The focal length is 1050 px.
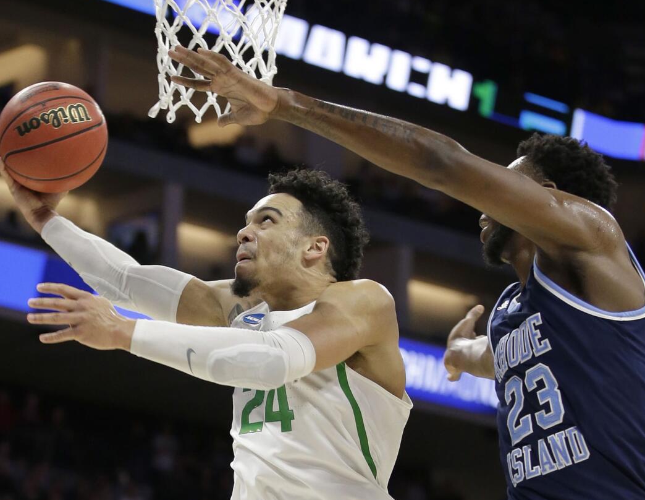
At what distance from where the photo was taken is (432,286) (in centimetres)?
2143

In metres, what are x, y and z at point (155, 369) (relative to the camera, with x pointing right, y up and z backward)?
(-2.30, -1.64, -14.51)

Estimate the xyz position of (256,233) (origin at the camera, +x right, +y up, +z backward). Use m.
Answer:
(-0.24, 0.06, -3.87)

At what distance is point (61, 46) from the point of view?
58.4 ft

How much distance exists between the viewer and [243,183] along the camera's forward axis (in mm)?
16635

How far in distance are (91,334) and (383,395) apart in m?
1.15

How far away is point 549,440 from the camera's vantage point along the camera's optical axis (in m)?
3.29

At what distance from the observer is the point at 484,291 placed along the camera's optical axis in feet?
70.6

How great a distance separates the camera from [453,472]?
2034cm

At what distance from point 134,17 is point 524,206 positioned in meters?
14.7

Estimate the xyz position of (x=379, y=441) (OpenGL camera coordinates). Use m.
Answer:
(0.20, -0.66, -3.66)

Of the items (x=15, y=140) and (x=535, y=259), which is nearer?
(x=535, y=259)

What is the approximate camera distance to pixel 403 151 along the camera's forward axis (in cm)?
322

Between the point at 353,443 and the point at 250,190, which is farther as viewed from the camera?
the point at 250,190

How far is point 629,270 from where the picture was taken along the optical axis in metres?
3.34

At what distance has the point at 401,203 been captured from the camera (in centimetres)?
1843

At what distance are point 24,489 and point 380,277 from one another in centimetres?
887

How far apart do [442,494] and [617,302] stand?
1513cm

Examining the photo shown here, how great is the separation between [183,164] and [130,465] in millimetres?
4847

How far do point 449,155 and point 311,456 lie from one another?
1.11 metres

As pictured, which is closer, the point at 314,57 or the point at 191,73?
the point at 191,73

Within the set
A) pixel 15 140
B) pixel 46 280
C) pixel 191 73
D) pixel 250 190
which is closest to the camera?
pixel 15 140

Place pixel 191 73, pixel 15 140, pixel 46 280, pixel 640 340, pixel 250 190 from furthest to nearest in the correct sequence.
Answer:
1. pixel 250 190
2. pixel 46 280
3. pixel 191 73
4. pixel 15 140
5. pixel 640 340
